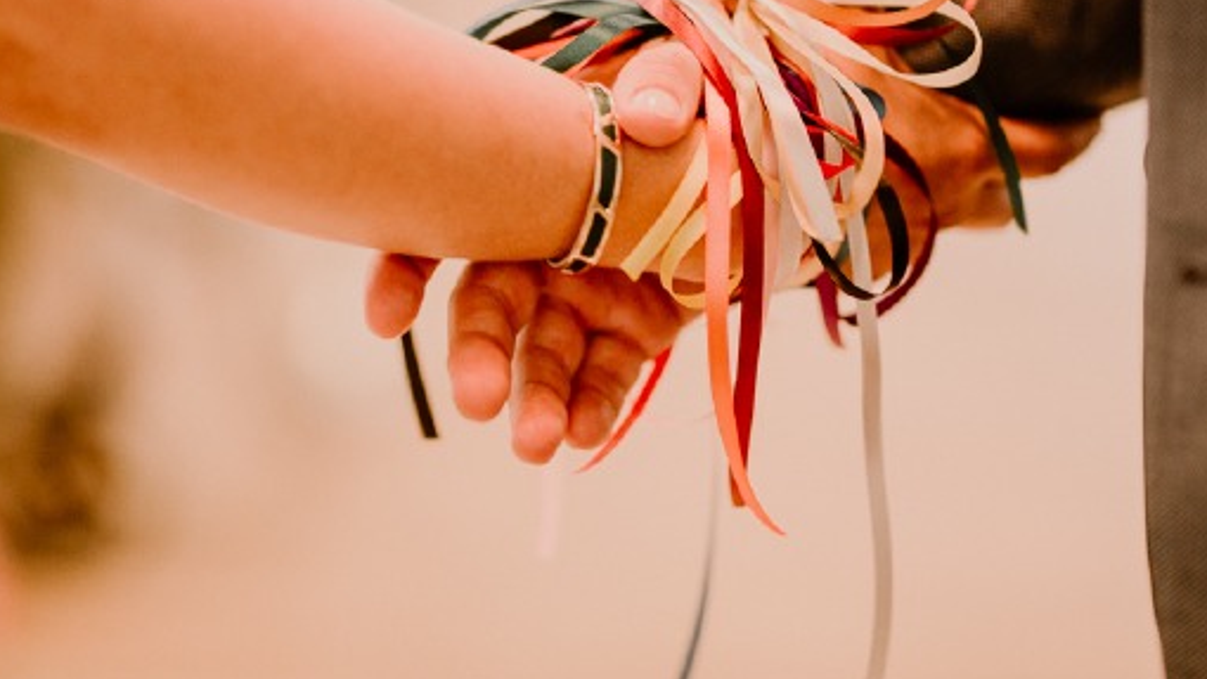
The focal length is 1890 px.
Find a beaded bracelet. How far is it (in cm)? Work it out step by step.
Location: (599, 185)
Opposite edges: (578, 273), (609, 91)
Apparent size = √((609 − 578)² + (273 − 91)²) = 185 px
Actual size ≈ 6.2 cm
Depth = focal length × actual size ÷ apparent size = 1890 × 6.2 ÷ 185 = 63.3 cm
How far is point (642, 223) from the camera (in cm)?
65.9
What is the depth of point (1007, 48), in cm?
82.7
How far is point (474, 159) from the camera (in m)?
0.59
